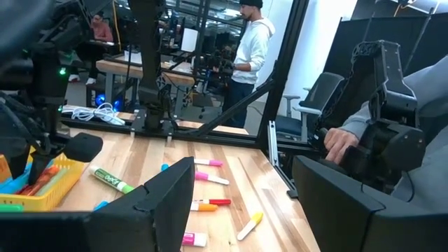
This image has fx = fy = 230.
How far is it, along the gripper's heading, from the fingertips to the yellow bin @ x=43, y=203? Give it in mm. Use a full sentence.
To be level with the yellow bin @ x=43, y=203, the gripper must still advance 160 mm.
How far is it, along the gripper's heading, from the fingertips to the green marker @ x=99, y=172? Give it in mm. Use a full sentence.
To be level with the green marker @ x=99, y=172, the gripper must still advance 296 mm.
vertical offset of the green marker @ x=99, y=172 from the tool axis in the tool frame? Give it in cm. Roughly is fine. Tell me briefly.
Move the gripper 18 cm down.
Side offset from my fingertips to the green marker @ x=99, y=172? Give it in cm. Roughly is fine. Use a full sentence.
The sideways correction needed to align the end effector with the green marker @ x=99, y=172 is 26 cm left.
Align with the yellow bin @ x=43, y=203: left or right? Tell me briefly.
The yellow bin @ x=43, y=203 lies to the gripper's left.
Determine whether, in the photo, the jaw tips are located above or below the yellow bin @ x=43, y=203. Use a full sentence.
The jaw tips appear above the yellow bin @ x=43, y=203 in the photo.
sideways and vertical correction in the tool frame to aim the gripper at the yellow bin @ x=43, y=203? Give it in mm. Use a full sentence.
It's 265 mm left and 149 mm down in the gripper's frame.
